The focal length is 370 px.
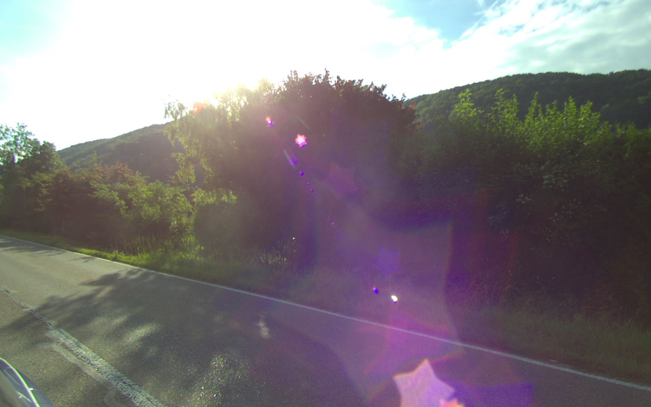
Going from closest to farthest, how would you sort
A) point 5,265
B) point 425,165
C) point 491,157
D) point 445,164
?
point 491,157, point 445,164, point 425,165, point 5,265

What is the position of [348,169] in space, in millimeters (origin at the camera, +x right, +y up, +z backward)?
(681, 964, -10940)

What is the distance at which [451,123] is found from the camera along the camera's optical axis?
9.56m

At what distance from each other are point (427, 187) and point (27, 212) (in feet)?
135

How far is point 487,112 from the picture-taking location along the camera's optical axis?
8.46m

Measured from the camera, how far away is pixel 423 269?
388 inches

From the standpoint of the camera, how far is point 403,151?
35.0ft

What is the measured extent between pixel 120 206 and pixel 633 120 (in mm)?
20306

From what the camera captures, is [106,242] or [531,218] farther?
[106,242]

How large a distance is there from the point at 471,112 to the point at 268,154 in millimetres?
5806

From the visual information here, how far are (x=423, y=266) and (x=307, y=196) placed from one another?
153 inches

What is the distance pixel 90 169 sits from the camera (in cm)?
2409

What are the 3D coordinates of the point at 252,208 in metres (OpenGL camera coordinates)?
(-2.18, -0.15, -10.99)

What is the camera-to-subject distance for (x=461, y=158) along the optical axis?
877 cm

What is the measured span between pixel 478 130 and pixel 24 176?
58.6 meters

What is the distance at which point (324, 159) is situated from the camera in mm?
11670

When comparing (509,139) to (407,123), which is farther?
(407,123)

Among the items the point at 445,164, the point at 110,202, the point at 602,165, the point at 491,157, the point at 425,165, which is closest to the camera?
the point at 602,165

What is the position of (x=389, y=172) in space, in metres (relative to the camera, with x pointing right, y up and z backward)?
(1.78, 0.85, -10.28)

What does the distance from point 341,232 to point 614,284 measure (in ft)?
21.9

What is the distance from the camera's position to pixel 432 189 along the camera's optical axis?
28.6ft

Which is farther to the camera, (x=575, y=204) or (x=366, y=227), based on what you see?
(x=366, y=227)

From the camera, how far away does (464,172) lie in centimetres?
826
